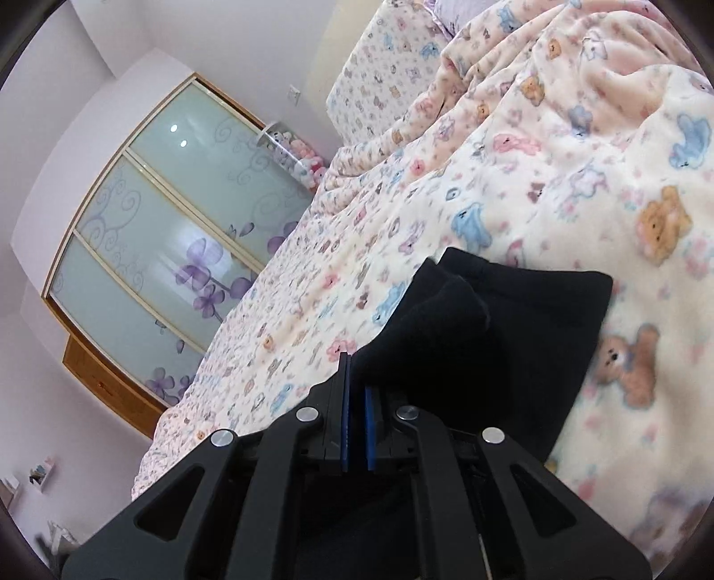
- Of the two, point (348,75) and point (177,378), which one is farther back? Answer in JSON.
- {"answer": "point (177,378)"}
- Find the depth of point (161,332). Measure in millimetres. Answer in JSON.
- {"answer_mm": 1862}
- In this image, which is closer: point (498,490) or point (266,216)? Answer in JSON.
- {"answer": "point (498,490)"}
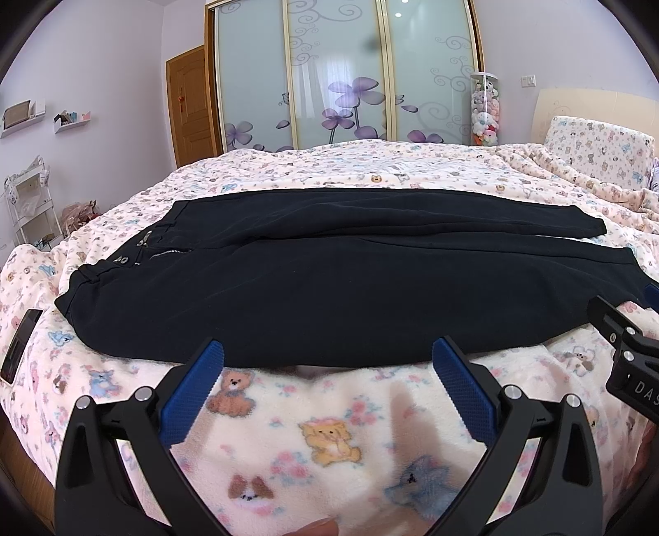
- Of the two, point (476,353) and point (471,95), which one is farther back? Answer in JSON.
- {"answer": "point (471,95)"}
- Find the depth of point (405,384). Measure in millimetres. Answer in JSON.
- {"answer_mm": 133}
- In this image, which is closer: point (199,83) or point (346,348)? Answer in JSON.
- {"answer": "point (346,348)"}
